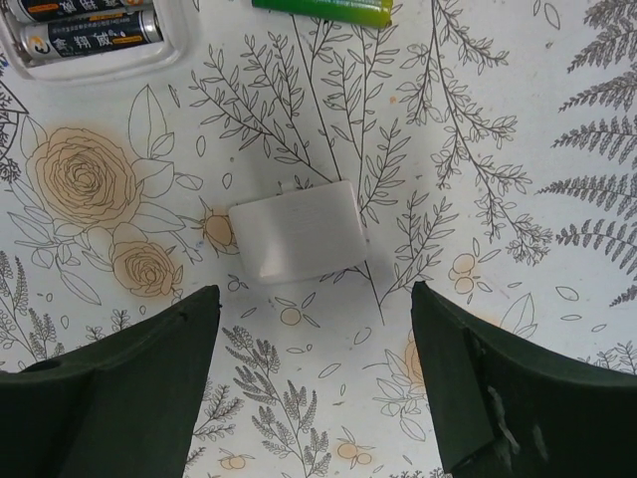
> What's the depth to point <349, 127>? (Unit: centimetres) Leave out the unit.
14.0
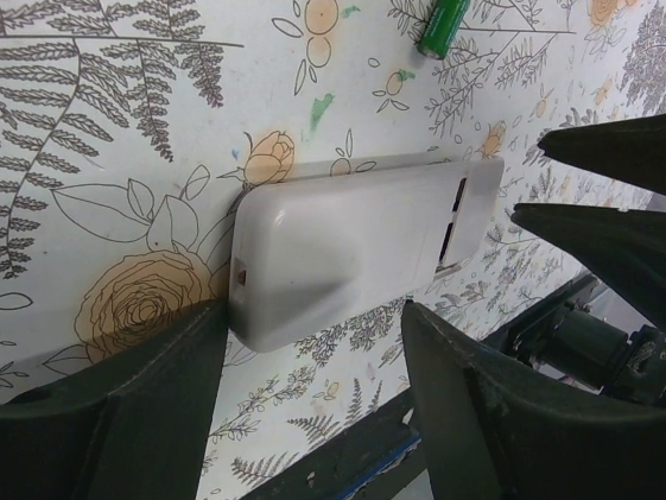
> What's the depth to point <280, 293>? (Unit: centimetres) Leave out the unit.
14.0
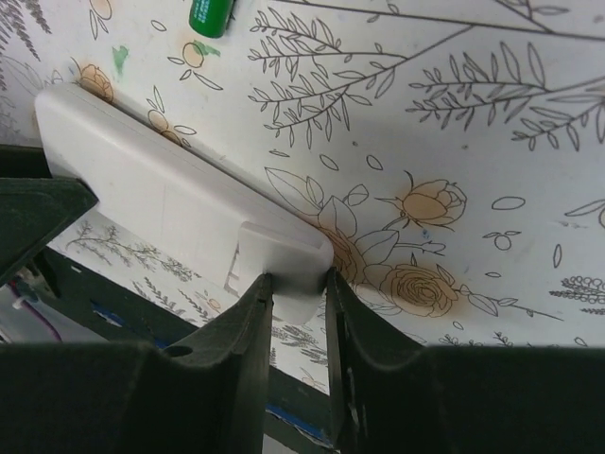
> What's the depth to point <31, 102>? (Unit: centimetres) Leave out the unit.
18.1
